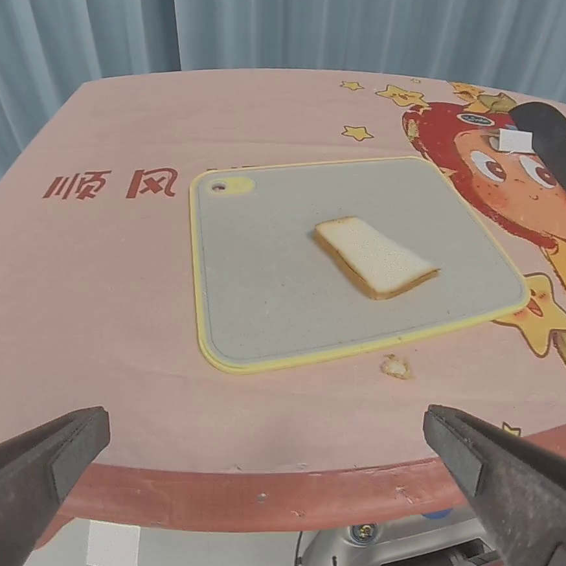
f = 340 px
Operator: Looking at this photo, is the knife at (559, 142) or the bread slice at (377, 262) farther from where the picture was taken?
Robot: That would be the knife.
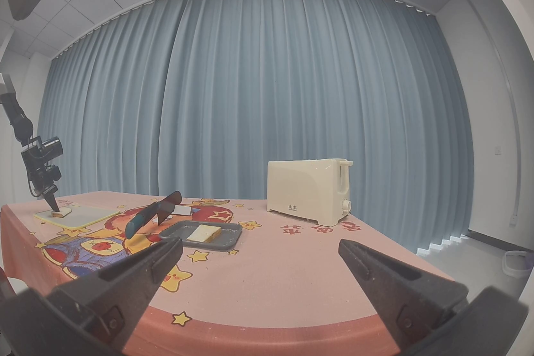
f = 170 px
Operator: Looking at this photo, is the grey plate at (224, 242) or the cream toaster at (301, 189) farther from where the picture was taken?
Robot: That would be the cream toaster.
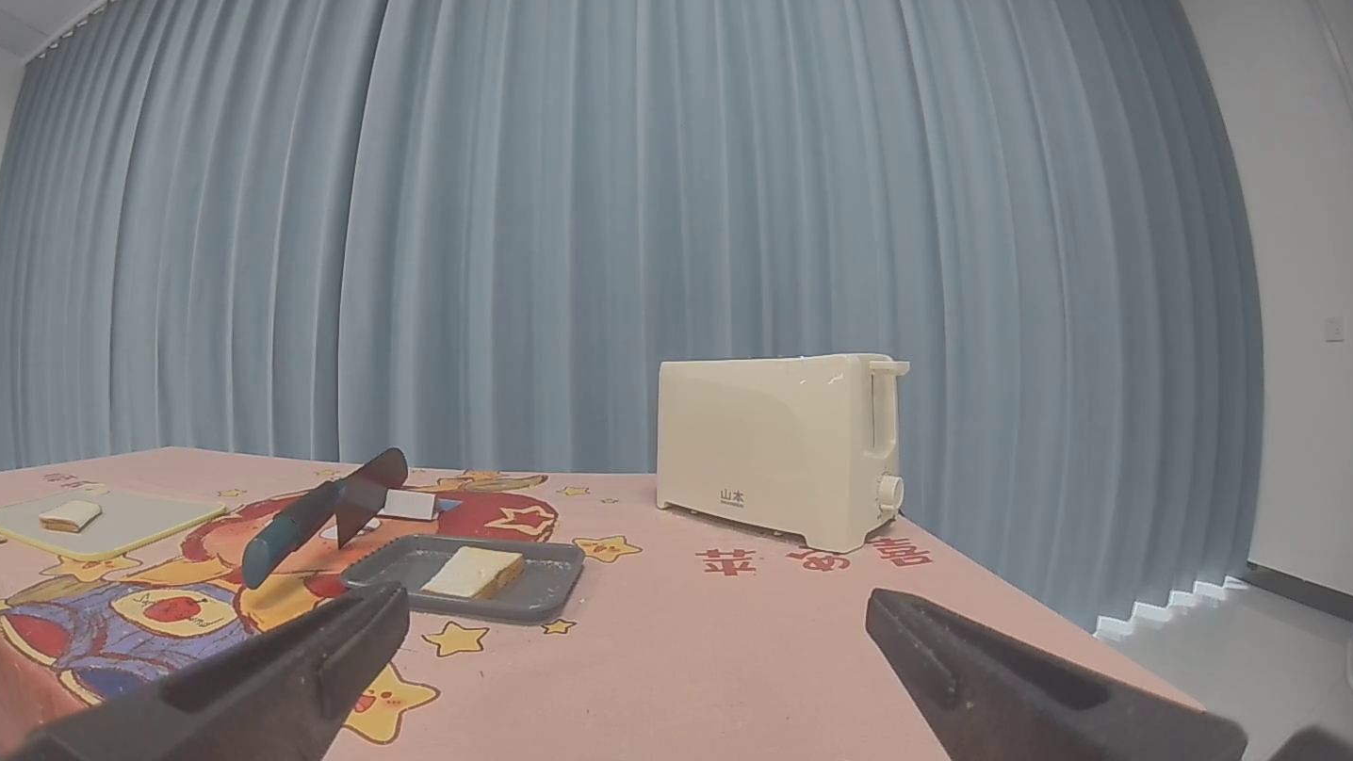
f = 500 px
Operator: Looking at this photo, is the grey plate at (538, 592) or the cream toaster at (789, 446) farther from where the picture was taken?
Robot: That would be the cream toaster.
